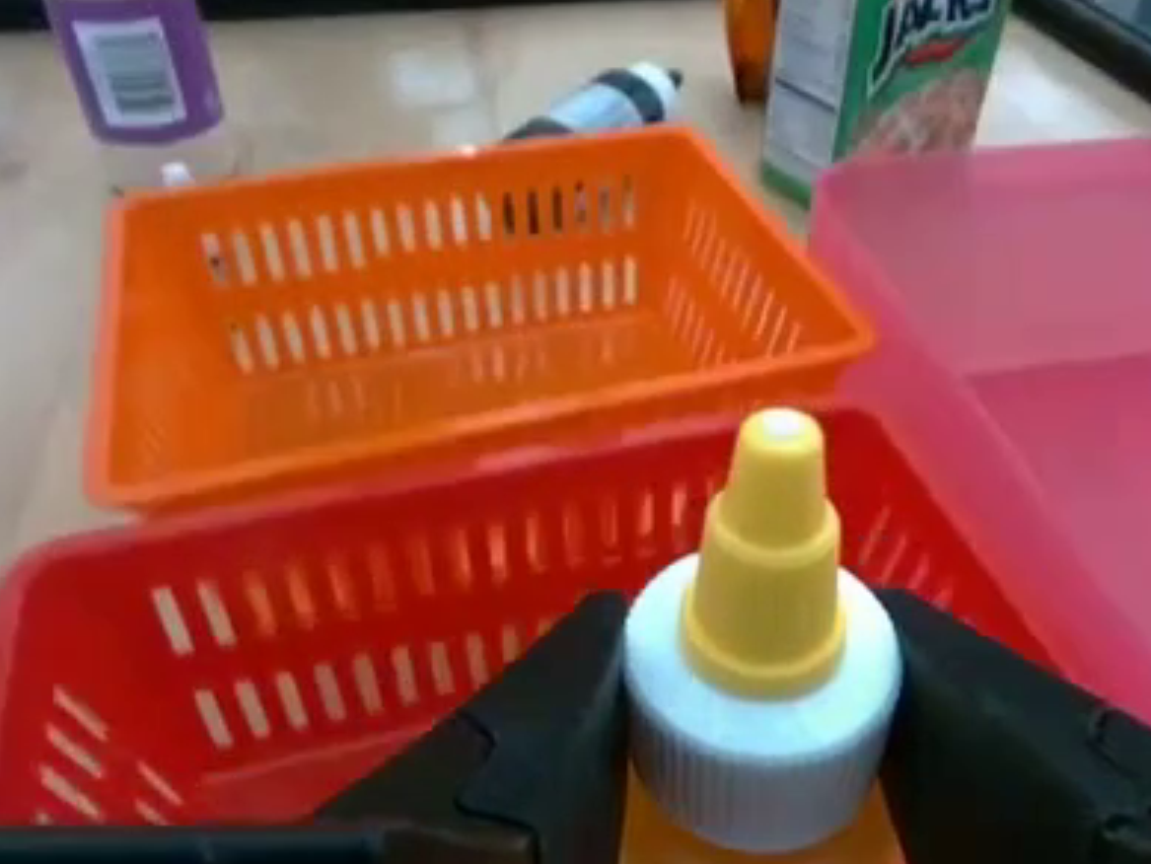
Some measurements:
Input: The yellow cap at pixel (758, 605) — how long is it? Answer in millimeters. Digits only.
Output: 25
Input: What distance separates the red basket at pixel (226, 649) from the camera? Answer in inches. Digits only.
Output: 6.6
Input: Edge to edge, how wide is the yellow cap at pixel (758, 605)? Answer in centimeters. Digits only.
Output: 1.2
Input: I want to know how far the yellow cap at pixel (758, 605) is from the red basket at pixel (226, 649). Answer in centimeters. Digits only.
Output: 12.2
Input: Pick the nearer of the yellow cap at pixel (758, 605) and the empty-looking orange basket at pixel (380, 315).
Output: yellow cap
